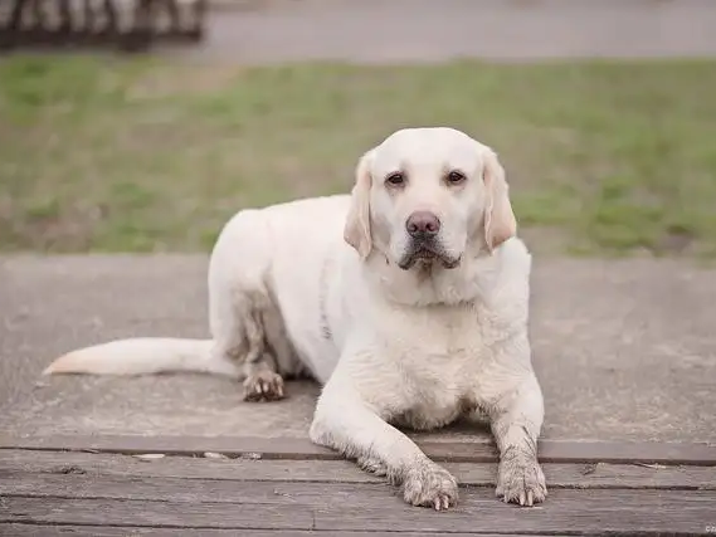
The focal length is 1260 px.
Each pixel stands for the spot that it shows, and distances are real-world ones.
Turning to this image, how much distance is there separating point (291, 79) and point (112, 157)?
301cm

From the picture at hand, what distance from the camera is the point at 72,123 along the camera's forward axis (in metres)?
11.6

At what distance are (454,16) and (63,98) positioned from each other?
7773 mm

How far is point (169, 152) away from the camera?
10.8 metres

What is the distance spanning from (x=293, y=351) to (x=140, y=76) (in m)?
8.64

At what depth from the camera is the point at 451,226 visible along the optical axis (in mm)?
3907

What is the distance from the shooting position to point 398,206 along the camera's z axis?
3943 mm

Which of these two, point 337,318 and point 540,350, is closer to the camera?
point 337,318

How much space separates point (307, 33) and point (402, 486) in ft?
44.0

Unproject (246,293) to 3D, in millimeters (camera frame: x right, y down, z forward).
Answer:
(-440, 99, 4955)

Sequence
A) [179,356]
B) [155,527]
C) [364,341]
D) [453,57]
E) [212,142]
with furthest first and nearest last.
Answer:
[453,57] → [212,142] → [179,356] → [364,341] → [155,527]

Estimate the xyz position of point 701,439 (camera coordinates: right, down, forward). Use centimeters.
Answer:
(117, 58, 428)

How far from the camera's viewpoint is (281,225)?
500cm

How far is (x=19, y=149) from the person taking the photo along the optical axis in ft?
35.3

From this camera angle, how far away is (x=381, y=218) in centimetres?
406

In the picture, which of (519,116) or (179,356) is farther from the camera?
(519,116)

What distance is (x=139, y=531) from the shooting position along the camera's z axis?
3.53 meters

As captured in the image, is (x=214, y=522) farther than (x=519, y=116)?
No

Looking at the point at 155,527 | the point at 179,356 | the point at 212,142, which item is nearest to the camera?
the point at 155,527

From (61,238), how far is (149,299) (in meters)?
2.30

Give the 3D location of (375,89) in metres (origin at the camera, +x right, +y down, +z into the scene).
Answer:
(0.18, -1.79, 12.64)

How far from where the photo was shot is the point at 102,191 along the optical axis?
31.5 ft

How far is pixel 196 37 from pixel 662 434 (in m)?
11.5
